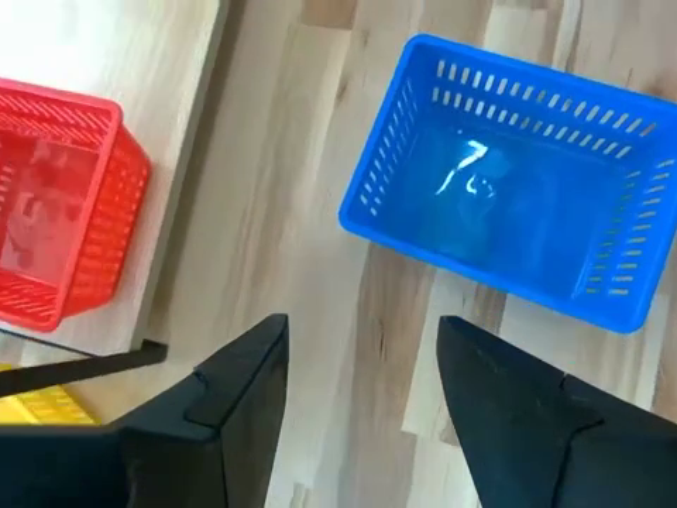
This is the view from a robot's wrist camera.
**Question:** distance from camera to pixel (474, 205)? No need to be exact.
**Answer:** Maybe 11in.

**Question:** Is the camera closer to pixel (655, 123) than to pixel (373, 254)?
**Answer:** yes

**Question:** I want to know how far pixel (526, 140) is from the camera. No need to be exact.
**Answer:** Somewhere near 11in.

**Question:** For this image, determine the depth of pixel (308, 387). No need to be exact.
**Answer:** About 11in from the camera.

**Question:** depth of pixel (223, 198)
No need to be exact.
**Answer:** Somewhere near 12in.

